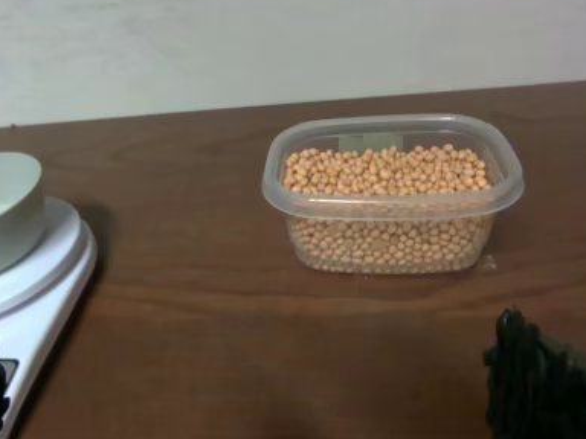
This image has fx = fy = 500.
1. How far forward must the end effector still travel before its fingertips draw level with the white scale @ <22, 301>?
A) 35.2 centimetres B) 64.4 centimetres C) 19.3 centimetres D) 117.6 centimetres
C) 19.3 centimetres
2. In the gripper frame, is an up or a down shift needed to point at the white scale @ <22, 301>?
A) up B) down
B) down
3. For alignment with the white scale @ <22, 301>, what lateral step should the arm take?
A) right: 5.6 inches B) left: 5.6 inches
B) left: 5.6 inches
